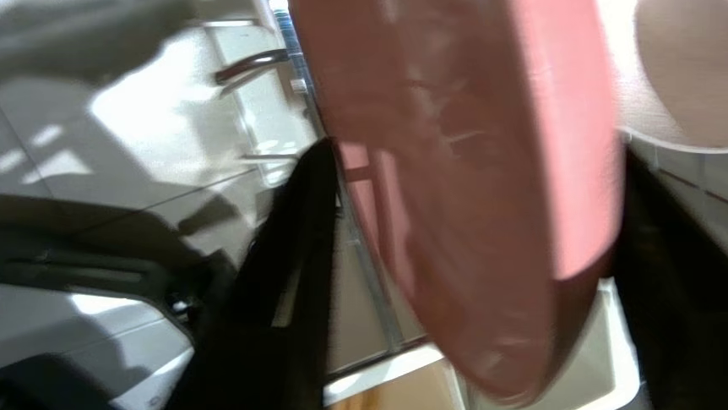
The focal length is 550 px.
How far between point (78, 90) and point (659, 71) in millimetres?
667

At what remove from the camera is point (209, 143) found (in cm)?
72.0

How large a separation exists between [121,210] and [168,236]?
0.066 meters

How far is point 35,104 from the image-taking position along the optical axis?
0.685m

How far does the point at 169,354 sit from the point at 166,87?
32.2cm

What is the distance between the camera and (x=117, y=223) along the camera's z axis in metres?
0.748

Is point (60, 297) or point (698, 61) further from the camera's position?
point (60, 297)

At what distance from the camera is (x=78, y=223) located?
74.2cm

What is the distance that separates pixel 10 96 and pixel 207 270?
0.303m

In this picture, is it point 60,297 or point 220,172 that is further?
point 220,172

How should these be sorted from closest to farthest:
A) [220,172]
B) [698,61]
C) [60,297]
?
[698,61]
[60,297]
[220,172]

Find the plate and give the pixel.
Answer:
(456, 75)

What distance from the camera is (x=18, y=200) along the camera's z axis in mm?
725

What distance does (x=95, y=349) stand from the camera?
0.544 m

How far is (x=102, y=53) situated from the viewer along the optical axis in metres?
0.670

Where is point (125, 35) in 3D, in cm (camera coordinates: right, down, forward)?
(-27.7, -20.0, 66.5)

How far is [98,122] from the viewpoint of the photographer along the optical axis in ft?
2.296

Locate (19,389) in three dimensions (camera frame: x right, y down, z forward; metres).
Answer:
(-0.315, 0.168, 0.549)
